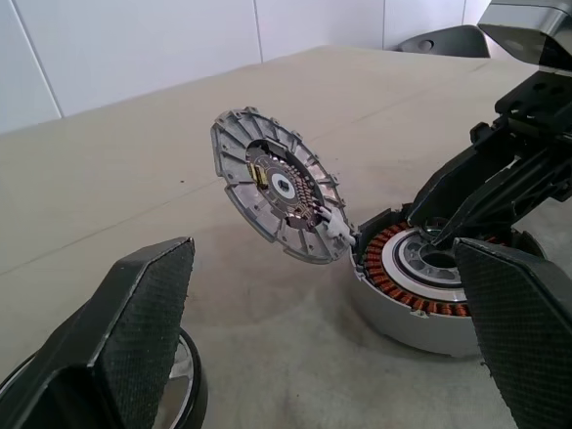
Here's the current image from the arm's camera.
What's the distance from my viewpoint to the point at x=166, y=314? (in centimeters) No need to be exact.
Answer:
Close to 8 cm.
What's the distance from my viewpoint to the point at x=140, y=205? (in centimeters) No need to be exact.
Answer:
Close to 30 cm.
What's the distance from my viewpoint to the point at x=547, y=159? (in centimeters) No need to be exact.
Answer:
Close to 17 cm.
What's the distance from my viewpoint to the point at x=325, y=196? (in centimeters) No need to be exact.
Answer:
Close to 19 cm.
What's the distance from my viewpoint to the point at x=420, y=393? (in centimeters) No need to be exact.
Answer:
Close to 15 cm.
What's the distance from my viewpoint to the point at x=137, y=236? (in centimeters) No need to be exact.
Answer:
Close to 27 cm.
